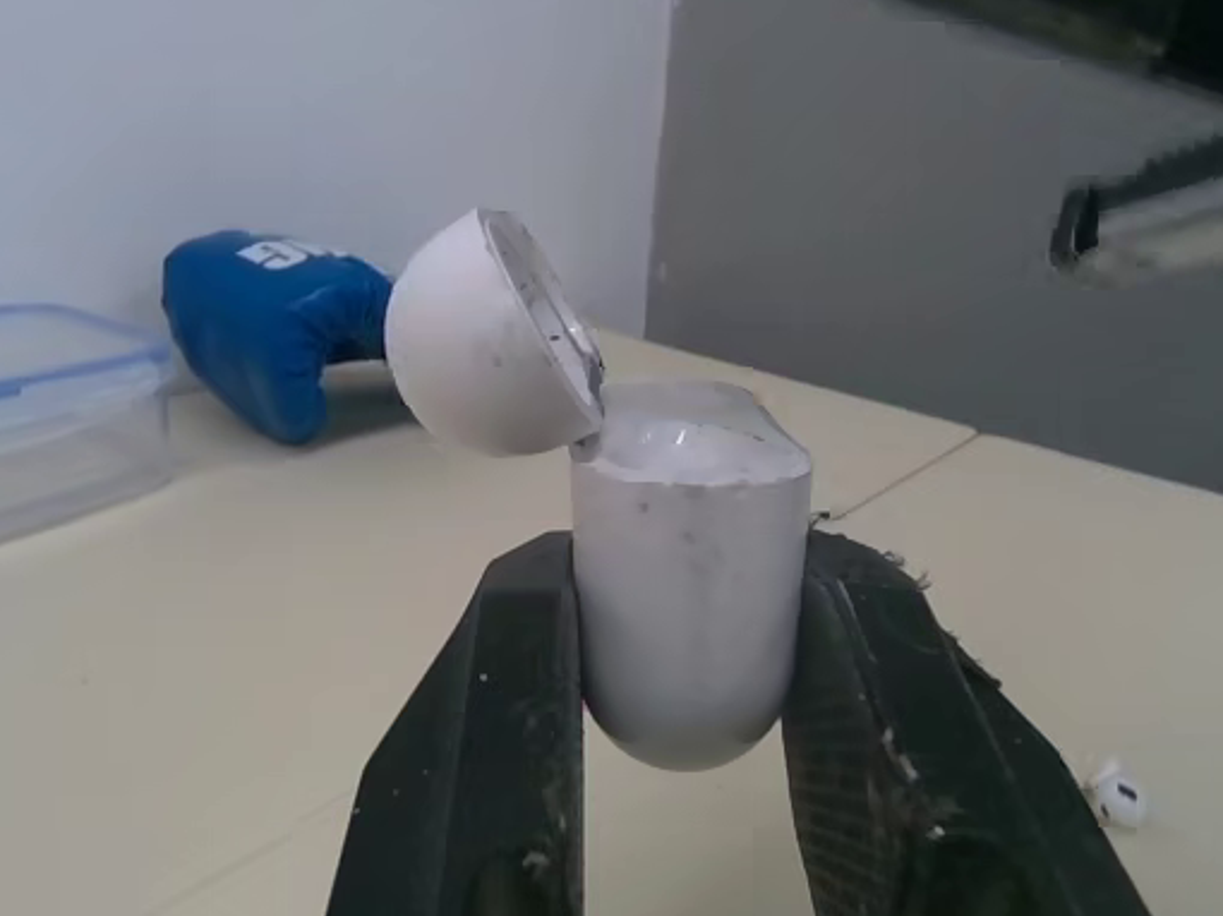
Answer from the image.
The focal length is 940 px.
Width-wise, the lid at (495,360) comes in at 0.6 inches.
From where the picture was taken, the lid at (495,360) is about 2.8 inches away.
